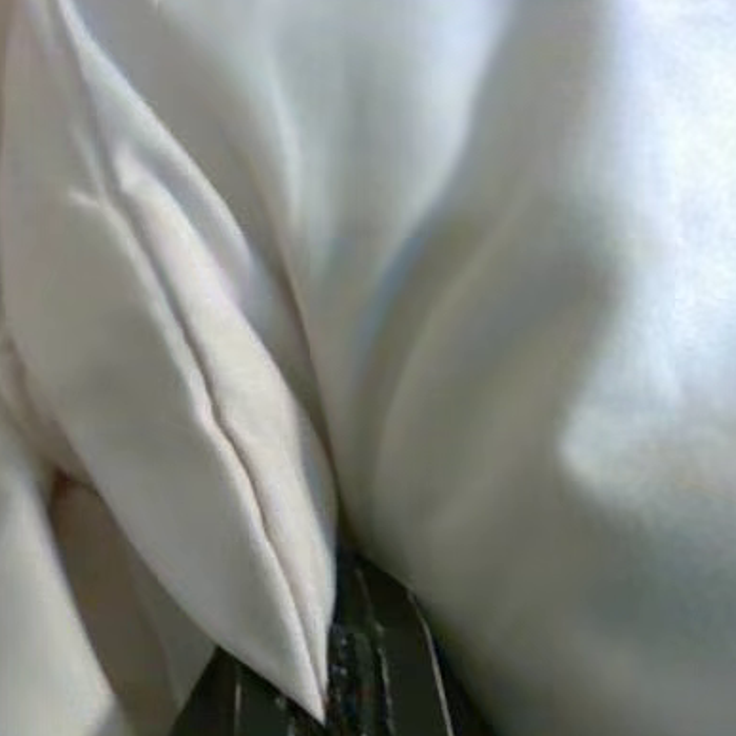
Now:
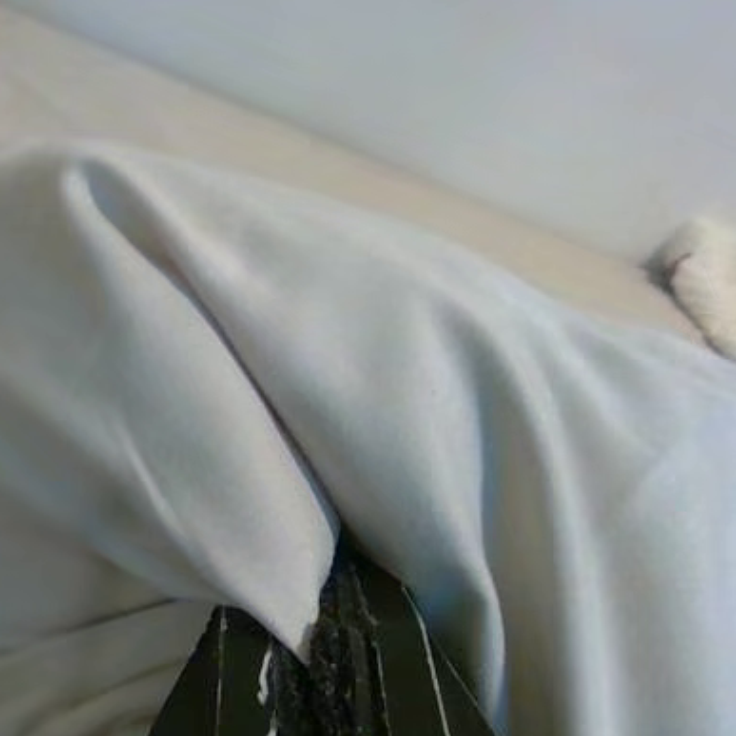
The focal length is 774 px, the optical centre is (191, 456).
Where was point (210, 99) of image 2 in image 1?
out of view
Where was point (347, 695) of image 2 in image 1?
on the gripper
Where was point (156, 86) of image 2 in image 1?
out of view
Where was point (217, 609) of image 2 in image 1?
on the gripper
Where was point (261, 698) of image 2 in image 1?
on the gripper
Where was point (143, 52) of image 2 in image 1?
out of view
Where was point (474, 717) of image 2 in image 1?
on the gripper
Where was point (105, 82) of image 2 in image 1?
out of view
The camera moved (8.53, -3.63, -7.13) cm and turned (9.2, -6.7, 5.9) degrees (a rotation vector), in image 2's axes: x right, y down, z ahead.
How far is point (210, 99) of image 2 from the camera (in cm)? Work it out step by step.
Match in image 1: out of view, so can't triangulate
Depth by eye ≈ 84.0 cm
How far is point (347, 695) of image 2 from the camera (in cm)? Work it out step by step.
Match in image 1: it moves with the camera, so can't triangulate
Depth by eye ≈ 7.3 cm
